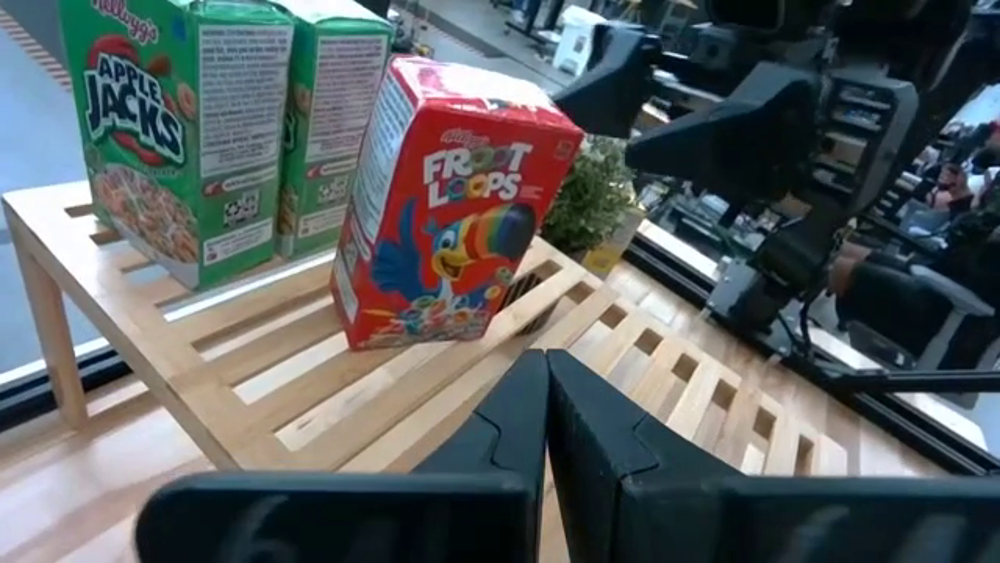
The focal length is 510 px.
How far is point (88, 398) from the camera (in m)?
0.330
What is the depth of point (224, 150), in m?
0.191
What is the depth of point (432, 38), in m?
4.631
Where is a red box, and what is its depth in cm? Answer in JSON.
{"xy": [471, 147], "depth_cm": 18.0}
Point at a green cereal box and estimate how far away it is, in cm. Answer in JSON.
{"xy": [178, 61], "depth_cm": 16.8}
